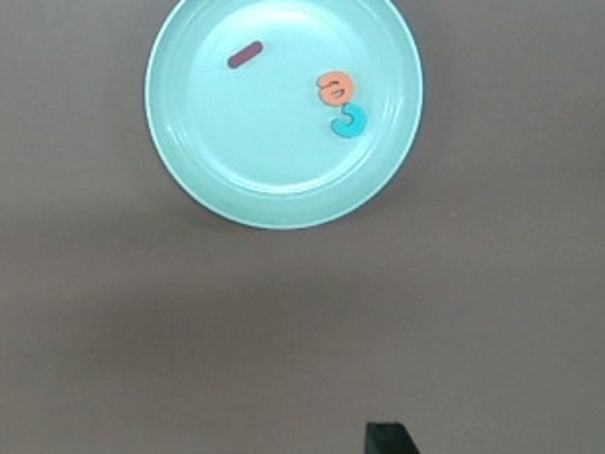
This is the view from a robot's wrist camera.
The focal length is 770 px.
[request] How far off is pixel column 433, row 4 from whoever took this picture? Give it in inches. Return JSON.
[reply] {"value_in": 22.4}
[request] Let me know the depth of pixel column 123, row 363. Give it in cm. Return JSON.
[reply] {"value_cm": 60.9}
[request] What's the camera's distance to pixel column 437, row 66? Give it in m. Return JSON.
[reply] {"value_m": 0.579}
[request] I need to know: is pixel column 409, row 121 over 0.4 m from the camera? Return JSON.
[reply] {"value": true}
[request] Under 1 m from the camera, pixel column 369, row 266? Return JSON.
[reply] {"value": true}
